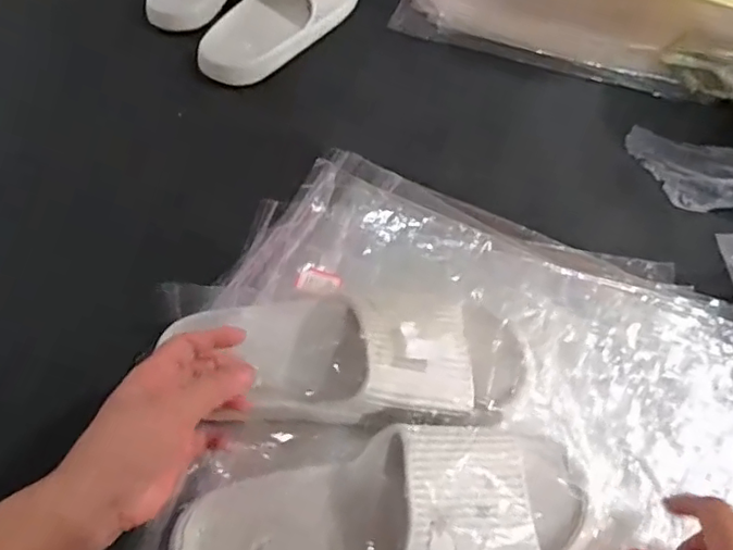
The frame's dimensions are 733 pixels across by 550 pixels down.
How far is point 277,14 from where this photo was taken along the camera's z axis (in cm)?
73.8

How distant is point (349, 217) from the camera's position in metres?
0.560

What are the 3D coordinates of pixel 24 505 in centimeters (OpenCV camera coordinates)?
(-18.4, 12.4, 31.7)

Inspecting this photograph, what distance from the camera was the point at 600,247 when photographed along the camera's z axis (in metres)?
0.628

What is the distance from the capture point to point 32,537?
12.16 inches

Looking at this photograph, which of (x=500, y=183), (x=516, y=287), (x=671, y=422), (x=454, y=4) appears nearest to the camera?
(x=671, y=422)

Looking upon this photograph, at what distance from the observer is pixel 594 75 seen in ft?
2.395

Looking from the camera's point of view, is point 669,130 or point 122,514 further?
point 669,130

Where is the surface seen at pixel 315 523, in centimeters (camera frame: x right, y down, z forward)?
(-3.5, 17.0, 40.6)

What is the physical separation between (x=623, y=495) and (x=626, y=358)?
0.364 ft

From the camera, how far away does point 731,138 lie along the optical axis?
2.352ft

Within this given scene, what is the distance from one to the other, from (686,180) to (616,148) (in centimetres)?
7.8

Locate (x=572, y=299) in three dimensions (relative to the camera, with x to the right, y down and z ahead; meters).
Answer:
(0.173, 0.022, 0.524)

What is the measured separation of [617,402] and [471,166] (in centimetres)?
29.6

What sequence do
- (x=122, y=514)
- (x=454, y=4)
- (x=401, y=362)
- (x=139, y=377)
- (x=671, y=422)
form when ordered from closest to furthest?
(x=122, y=514)
(x=139, y=377)
(x=401, y=362)
(x=671, y=422)
(x=454, y=4)

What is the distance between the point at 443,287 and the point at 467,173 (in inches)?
7.08

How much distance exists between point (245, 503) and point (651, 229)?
476 mm

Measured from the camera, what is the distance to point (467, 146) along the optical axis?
2.217 feet

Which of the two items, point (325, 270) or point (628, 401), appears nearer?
point (628, 401)

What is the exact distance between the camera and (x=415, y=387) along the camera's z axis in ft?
1.388

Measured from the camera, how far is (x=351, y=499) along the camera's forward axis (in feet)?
1.360

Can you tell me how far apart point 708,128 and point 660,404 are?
0.396 m

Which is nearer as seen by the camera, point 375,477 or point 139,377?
point 139,377
